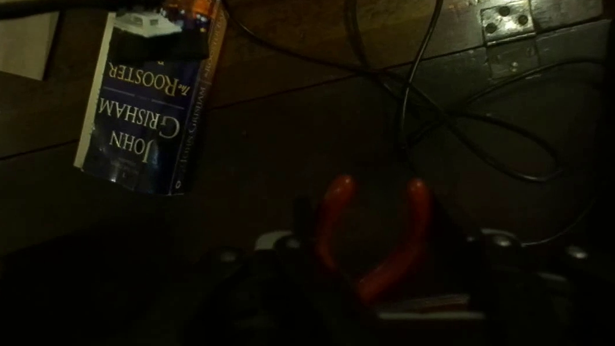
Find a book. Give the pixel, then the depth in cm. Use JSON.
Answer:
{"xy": [144, 108], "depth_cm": 38.8}

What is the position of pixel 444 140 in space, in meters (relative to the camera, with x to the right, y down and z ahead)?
(0.126, -0.030, 0.395)

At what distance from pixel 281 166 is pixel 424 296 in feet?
0.615

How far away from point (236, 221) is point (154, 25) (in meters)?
0.202

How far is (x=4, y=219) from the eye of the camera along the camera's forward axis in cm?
46.8

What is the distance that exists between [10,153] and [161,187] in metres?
0.202

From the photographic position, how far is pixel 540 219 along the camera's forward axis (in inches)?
15.39

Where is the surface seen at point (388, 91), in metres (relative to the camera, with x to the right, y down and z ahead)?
(0.075, -0.076, 0.396)

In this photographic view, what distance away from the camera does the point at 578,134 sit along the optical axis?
379 mm

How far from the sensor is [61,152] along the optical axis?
17.66 inches

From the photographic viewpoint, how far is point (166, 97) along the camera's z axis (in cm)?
38.0

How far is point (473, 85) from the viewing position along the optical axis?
0.387 meters

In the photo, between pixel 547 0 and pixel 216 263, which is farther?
pixel 547 0

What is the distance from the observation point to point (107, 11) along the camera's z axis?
1.388ft

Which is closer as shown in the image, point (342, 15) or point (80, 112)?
point (342, 15)

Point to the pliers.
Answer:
[396,266]

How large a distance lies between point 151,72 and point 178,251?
184mm

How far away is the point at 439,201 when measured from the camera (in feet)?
0.524

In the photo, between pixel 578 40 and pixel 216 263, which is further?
pixel 578 40
